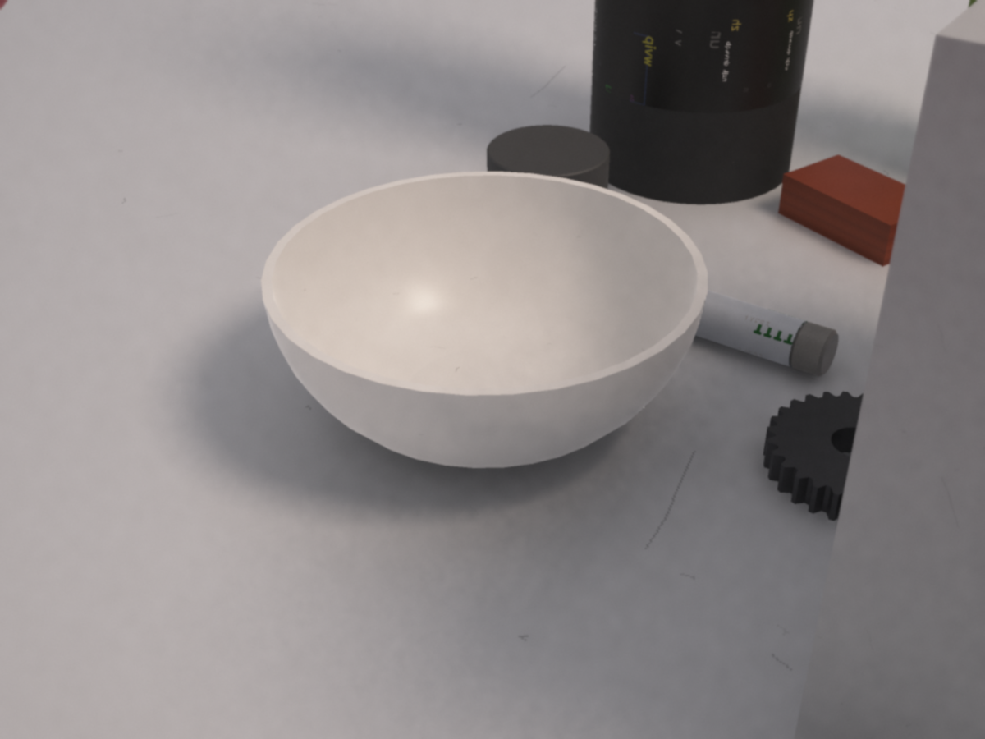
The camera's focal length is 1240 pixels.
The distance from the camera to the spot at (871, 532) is 22.9 centimetres.
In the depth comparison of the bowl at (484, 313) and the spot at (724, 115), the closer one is the bowl at (484, 313).
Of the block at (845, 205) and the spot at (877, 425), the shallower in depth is the spot at (877, 425).
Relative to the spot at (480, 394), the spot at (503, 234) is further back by 11.3 centimetres.
